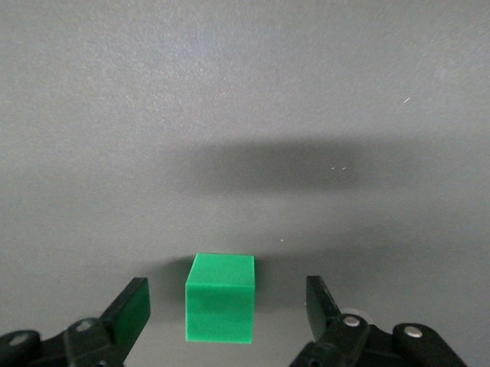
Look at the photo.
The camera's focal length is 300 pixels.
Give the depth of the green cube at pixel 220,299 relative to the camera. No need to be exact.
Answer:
15 cm
